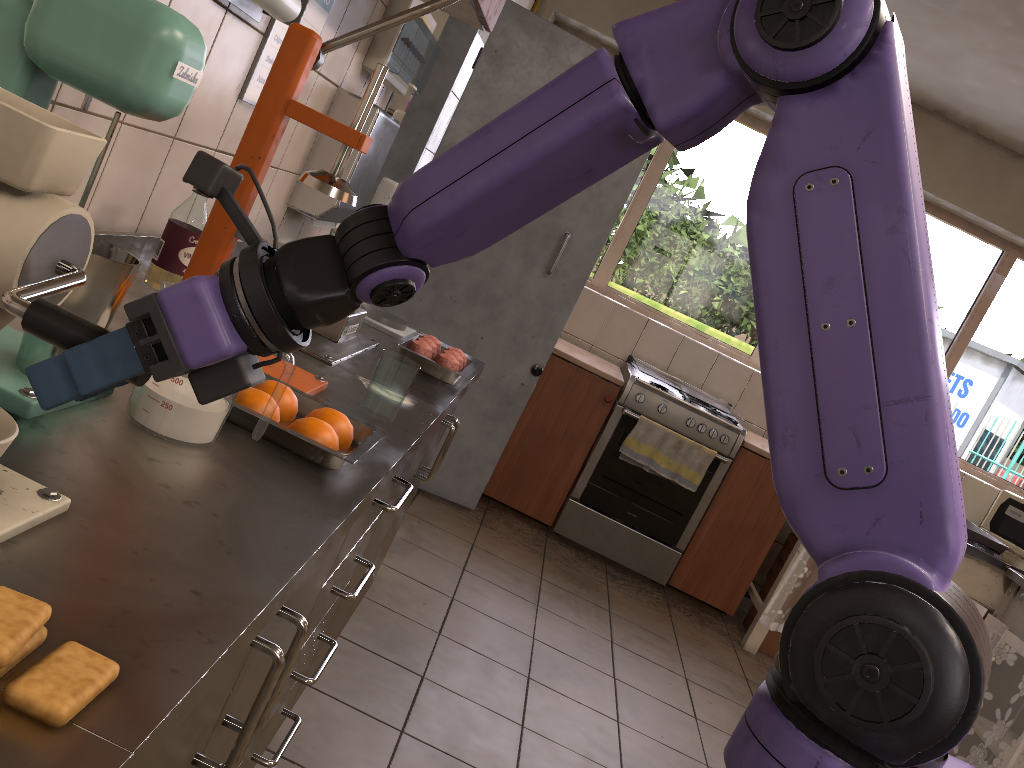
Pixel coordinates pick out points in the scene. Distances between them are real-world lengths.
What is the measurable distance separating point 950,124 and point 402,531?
3319mm

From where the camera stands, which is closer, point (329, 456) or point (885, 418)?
point (885, 418)

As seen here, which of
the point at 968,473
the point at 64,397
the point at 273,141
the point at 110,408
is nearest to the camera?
the point at 64,397

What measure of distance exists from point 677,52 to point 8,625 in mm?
497

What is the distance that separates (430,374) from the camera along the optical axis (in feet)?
6.682

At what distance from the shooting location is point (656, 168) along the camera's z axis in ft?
16.313

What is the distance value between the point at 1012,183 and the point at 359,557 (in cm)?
424.7

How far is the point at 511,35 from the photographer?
12.333 ft

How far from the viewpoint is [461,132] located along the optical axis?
381.8 cm

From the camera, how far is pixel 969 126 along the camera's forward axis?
461.3 centimetres

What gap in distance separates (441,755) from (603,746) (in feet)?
2.041

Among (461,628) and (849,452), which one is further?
(461,628)

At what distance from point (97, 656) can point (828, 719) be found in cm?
44.2

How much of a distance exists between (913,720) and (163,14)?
0.854m

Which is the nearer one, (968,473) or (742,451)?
(742,451)

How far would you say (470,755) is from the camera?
2.361 metres

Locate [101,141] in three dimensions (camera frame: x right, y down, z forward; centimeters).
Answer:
(-29.9, -17.7, 69.3)

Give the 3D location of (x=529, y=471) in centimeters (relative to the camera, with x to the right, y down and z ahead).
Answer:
(8.2, 40.9, 443.9)

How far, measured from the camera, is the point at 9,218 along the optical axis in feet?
2.101

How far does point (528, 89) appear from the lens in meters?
3.820

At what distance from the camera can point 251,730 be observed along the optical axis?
0.930 meters

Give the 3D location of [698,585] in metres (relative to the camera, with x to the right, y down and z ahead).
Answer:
(0.873, 0.944, 4.452)

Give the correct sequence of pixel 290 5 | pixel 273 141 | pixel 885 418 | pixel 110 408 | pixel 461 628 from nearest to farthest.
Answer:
pixel 885 418, pixel 110 408, pixel 273 141, pixel 290 5, pixel 461 628
